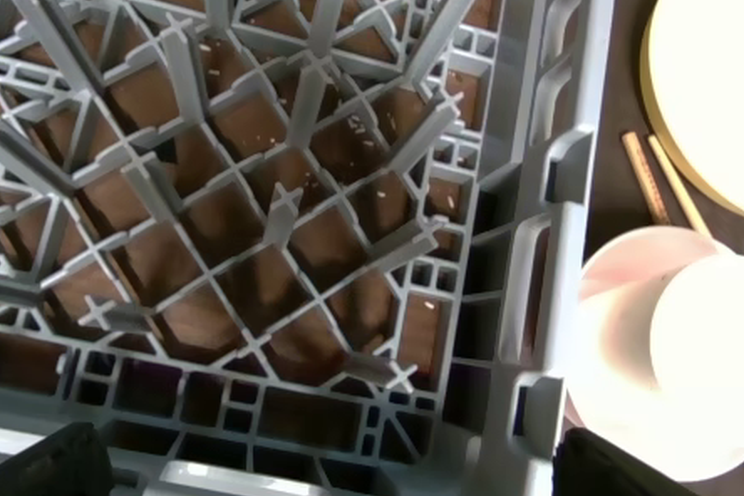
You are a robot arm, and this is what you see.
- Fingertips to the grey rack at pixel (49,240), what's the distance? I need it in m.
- 0.213 metres
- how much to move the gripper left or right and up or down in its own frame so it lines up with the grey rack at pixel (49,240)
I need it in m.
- left: 0.133 metres; down: 0.032 metres
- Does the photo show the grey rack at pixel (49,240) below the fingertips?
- no
